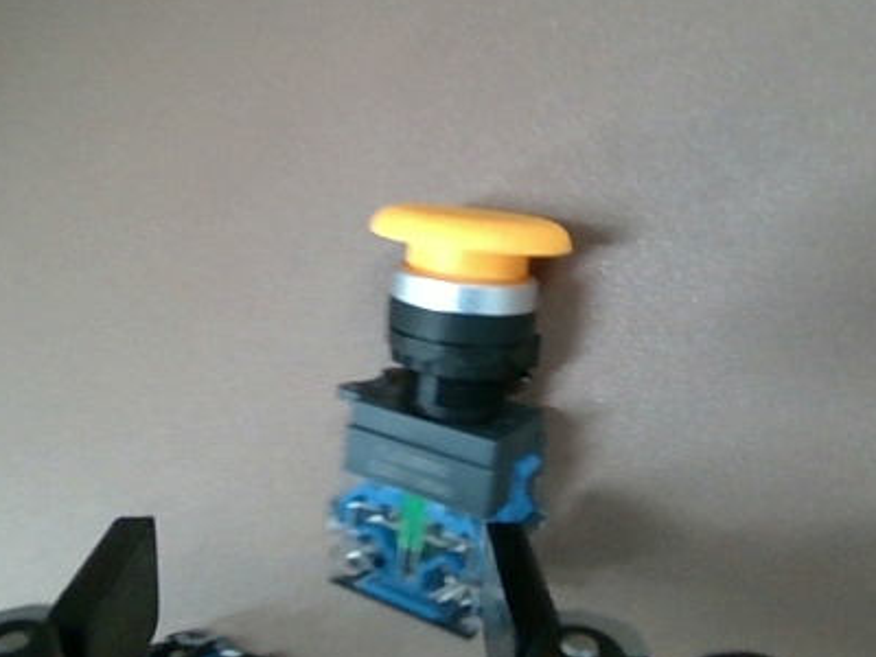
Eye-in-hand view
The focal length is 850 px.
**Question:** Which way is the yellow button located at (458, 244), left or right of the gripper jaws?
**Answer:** Right.

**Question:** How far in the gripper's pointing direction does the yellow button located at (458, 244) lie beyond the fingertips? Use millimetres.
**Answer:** Approximately 13 mm.

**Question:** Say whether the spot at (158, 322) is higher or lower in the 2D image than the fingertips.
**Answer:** Higher.

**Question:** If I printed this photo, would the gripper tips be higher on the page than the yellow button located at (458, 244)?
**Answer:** No.

